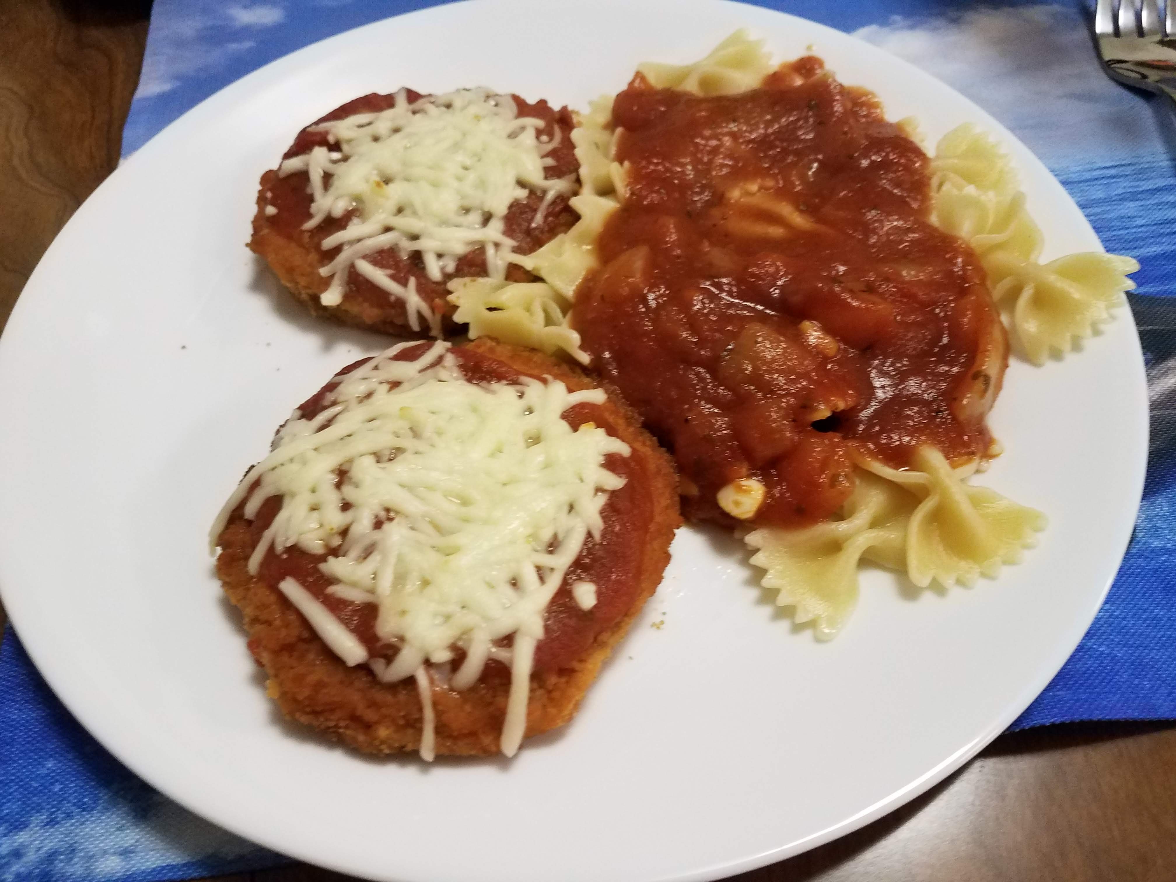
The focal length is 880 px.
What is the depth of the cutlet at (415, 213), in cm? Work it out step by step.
Edge pixels: (254, 215), (578, 215)
True size ≈ 8.8 cm
Apparent size = 578 - 254 = 324 px
Depth = focal length · true size / apparent size = 880 · 8.8 / 324 = 23.9 cm
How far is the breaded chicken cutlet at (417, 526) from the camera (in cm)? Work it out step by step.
Edge pixels: (212, 526), (679, 526)
True size ≈ 9.7 cm
Apparent size = 679 - 212 = 467 px
Depth = focal length · true size / apparent size = 880 · 9.7 / 467 = 18.3 cm
